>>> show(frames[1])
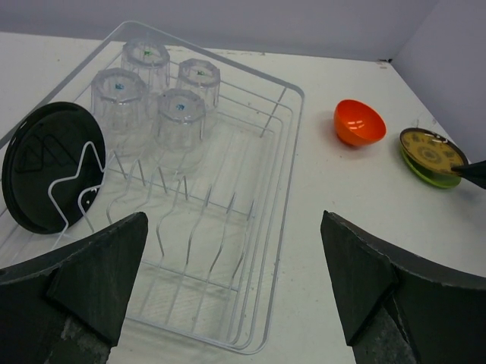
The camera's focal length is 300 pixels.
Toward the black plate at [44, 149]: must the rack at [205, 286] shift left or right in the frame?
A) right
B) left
B
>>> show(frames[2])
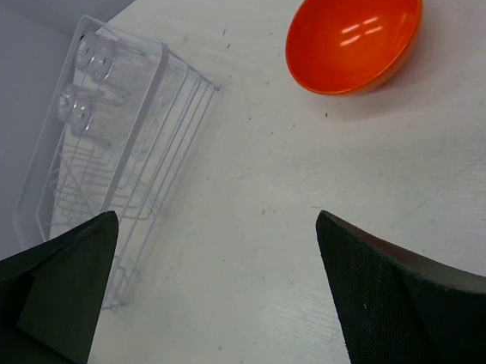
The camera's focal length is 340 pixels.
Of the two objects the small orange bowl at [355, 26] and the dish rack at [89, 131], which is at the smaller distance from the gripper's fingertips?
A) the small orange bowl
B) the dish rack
A
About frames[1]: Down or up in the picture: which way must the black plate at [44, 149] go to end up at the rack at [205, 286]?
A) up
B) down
B
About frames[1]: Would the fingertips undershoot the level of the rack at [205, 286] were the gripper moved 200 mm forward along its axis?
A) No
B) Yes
A
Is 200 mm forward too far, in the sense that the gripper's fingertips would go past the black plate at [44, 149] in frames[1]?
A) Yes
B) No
A
